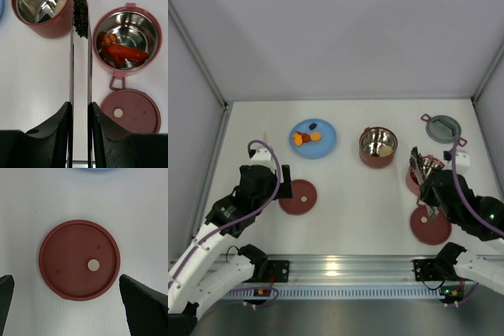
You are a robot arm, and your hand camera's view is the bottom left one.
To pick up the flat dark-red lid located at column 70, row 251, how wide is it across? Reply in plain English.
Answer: For the flat dark-red lid located at column 70, row 251, the width is 14.5cm.
